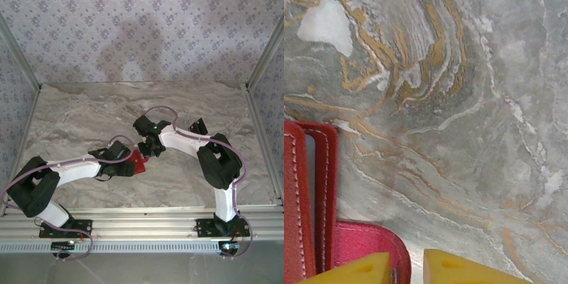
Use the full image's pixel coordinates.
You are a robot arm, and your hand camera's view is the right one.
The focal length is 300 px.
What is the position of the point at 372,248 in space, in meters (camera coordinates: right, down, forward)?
(-0.022, 0.045, 0.123)

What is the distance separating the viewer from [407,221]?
4.82 inches

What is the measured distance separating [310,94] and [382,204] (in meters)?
0.05

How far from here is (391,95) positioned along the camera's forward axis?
0.372ft

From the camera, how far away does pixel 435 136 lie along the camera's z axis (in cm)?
11.6

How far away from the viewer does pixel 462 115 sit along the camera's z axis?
0.12 m

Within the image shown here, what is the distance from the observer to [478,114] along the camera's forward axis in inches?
4.52

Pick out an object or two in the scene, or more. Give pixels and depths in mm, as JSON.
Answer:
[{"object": "table", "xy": [502, 83], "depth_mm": 113}]

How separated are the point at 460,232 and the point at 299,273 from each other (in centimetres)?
6.5

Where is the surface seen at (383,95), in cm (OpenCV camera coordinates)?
(-1.6, -1.8, 11.3)

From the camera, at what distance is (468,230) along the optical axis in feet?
0.40

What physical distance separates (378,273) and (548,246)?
0.08 m

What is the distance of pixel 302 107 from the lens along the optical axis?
11.4 cm

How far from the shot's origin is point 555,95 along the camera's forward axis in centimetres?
11.4
